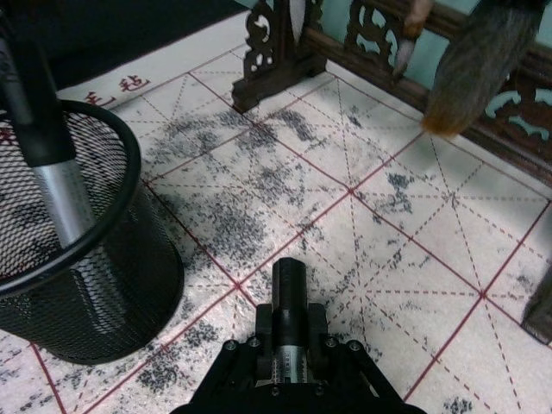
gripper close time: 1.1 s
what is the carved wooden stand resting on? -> the carved wooden stand is on a pale sheet printed with red grid lines.
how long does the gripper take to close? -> the gripper takes 1.1 s to close.
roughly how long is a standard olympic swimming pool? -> 50 metres
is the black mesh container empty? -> no, it isn't
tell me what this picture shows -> a black gripper points over a pale red-gridded sheet with dark speckles, with a mesh cup on the left and a carved wooden stand with brushes hanging near it at the back.
How far is the point at (290,289) from me, looking through this camera? Answer in inches. -> 6.2 inches
What's the length of the vector from the spot at (231,349) to the spot at (34,130)? Answer in inches. -> 4.4 inches
Measure how far the point at (290,289) and the pen holder at (97,311) are from each other. Answer in inches. -> 3.2 inches
